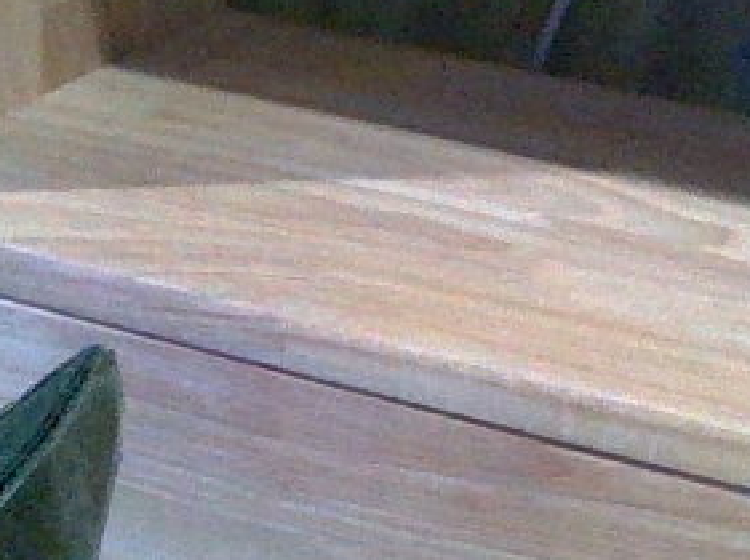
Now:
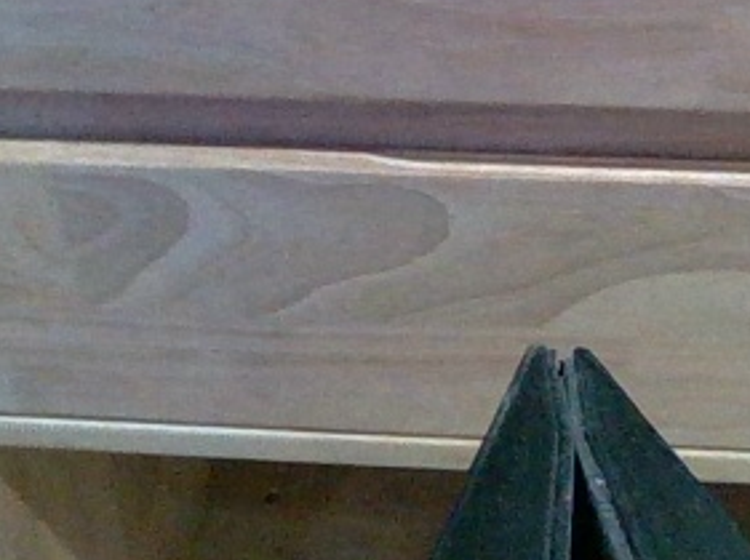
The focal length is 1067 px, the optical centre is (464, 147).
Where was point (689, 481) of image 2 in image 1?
on the gripper
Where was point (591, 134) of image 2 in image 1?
out of view
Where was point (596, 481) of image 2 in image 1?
on the gripper
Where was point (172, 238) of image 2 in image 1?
out of view
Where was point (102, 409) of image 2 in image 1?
out of view
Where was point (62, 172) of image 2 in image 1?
out of view
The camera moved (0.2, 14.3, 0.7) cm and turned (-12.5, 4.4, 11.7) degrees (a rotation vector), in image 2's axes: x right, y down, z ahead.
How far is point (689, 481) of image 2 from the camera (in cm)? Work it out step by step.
In image 1: it moves with the camera, so can't triangulate
Depth by eye ≈ 7.9 cm
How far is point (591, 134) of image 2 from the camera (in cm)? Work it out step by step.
In image 1: out of view, so can't triangulate
Depth by eye ≈ 39.8 cm
